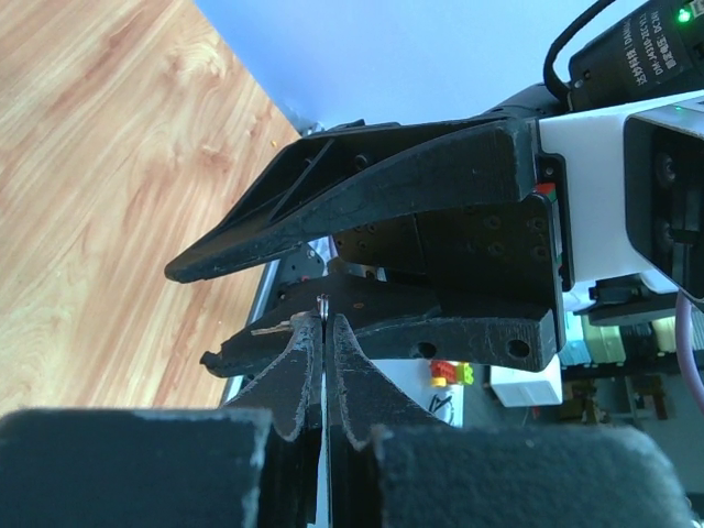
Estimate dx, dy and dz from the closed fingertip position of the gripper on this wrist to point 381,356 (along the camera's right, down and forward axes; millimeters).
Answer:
(19, 16, 28)

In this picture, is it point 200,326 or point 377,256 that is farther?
point 200,326

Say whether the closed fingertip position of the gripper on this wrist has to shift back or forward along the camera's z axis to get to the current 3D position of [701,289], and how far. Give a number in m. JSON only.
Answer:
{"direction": "back", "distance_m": 0.030}

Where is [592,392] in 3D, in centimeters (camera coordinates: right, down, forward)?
(213.3, 114.2, 430.5)

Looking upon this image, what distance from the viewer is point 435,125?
151mm

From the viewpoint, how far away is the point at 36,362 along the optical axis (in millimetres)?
318

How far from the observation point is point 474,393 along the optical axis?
137.22 inches

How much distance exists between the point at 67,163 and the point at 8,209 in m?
0.06

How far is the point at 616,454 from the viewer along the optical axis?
1.33 inches

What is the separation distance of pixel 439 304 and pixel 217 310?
341mm

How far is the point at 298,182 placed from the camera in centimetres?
17.8

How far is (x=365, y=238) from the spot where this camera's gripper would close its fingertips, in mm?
62

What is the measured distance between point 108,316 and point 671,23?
38.6cm

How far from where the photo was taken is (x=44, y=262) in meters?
0.34

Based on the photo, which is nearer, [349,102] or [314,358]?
[314,358]

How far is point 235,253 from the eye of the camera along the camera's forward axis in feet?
0.51

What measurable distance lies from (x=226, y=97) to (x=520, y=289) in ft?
1.59

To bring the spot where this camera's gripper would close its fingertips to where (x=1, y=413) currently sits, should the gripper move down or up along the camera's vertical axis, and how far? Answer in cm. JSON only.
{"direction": "down", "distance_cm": 7.8}

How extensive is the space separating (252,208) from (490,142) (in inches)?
3.57

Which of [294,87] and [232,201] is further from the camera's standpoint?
[294,87]

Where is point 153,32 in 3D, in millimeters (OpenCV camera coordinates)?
(-204, -237, 477)

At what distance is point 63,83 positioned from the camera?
0.38m

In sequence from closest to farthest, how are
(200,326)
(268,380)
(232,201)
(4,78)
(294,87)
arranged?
(268,380) < (4,78) < (200,326) < (232,201) < (294,87)

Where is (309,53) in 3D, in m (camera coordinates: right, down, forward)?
(-0.057, -0.278, 0.627)

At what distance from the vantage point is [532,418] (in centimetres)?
433.1

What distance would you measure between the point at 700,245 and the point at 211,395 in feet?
1.35

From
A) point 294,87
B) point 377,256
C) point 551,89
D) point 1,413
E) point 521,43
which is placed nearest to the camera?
point 377,256
